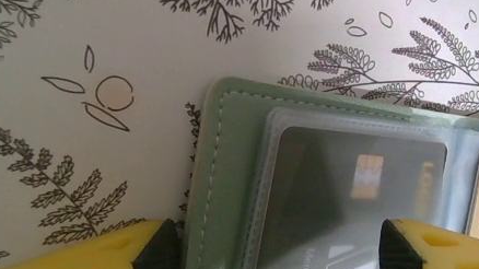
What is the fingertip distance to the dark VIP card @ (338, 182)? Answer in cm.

2.0 cm

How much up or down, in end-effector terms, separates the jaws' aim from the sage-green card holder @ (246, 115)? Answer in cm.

2.3 cm up

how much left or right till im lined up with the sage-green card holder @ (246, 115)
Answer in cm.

0.7 cm to the left

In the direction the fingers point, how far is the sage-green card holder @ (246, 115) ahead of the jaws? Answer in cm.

1.5 cm

